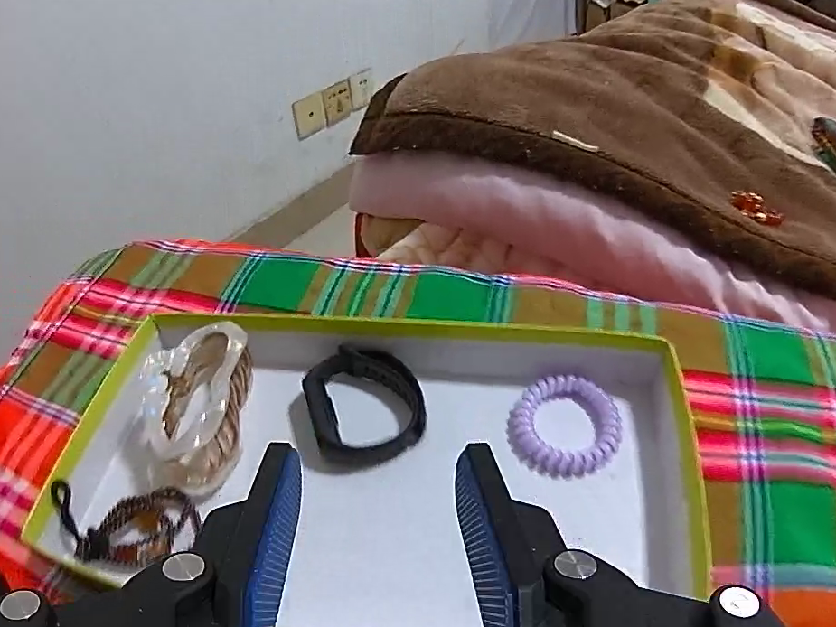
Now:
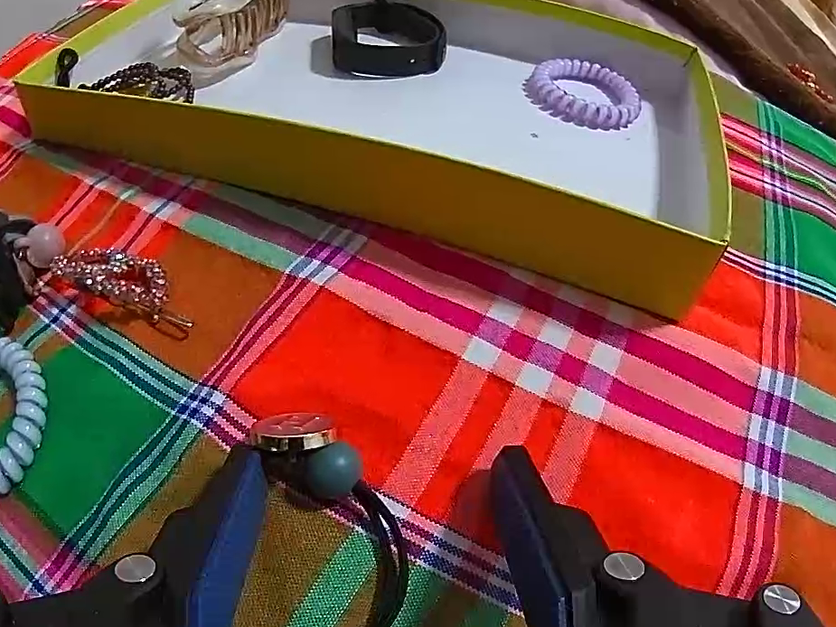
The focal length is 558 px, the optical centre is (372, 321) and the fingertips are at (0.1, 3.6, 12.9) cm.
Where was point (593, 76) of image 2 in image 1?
[570, 389]
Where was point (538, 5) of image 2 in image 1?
[503, 332]
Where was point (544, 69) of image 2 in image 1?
[523, 404]
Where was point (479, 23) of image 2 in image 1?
[449, 356]
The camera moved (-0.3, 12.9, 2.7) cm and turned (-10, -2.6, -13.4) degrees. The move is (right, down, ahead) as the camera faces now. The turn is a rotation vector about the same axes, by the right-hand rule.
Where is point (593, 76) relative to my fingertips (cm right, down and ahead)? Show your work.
Same point in image 1: (570, 389)
Lens distortion: too large to triangulate
Depth ≈ 23.3 cm
Right of the camera ≈ 10.6 cm
Down from the camera ≈ -11.7 cm
From the fingertips = (right, down, depth) − fingertips = (10.6, -11.7, 23.3) − (0.1, 3.6, 12.9) = (10.5, -15.3, 10.4) cm
Between the fingers? no
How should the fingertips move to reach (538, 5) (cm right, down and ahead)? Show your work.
Same point in image 1: (503, 332)
Lens distortion: too large to triangulate
Depth ≈ 23.0 cm
Right of the camera ≈ 8.0 cm
Down from the camera ≈ -15.3 cm
From the fingertips = (right, down, depth) − fingertips = (8.0, -15.3, 23.0) − (0.1, 3.6, 12.9) = (7.9, -18.9, 10.1) cm
Between the fingers? no
